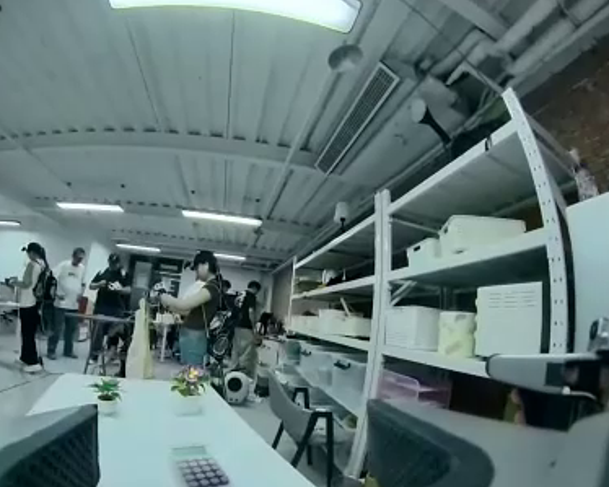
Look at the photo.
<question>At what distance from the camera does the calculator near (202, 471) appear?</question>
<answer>31 cm</answer>
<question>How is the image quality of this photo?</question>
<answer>The image is somewhat soft and grainy, with a cool greenish tint and wide-angle distortion.</answer>
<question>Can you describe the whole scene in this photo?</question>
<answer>This is a workshop-like indoor space with a white table in the foreground and tall white metal shelving on the right holding bins and boxes. Several people are standing in the background on the left. The ceiling is ridged, with long light fixtures and pipes.</answer>
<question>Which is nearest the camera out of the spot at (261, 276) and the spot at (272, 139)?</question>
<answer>the spot at (272, 139)</answer>
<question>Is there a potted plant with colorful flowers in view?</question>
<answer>Yes, there is a small potted plant with colorful flowers.</answer>
